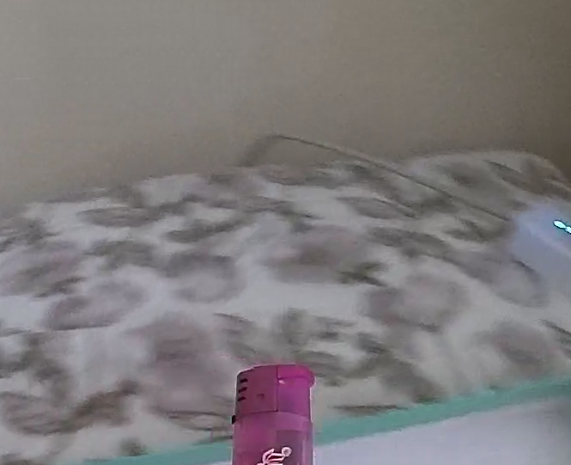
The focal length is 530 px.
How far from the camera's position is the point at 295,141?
48.9cm

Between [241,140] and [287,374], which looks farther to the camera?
[241,140]

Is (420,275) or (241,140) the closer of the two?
(420,275)

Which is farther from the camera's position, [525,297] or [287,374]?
[525,297]

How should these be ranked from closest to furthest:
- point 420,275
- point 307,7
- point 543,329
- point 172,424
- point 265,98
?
point 172,424 → point 543,329 → point 420,275 → point 307,7 → point 265,98

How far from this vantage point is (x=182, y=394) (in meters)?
0.285

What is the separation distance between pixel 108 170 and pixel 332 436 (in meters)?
0.356

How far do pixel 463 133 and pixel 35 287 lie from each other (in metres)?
0.411

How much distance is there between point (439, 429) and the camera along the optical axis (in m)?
0.247

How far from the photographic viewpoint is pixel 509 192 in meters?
0.433

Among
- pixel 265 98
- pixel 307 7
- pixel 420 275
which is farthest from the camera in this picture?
pixel 265 98

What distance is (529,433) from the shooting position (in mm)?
249

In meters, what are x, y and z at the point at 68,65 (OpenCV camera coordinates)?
(-0.187, -0.159, 0.432)

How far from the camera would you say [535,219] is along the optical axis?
35.5 centimetres

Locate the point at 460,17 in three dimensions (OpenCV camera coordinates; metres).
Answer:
(0.156, -0.205, 0.440)

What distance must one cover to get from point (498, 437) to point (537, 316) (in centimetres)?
10.5

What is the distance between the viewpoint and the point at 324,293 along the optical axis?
1.124ft

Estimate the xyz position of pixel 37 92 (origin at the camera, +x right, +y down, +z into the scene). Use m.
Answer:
(-0.221, -0.141, 0.440)

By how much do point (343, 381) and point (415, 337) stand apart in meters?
0.055

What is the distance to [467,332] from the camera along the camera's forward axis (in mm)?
312

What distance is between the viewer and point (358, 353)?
30.3 centimetres

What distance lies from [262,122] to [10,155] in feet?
0.797

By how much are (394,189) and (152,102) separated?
0.224 metres
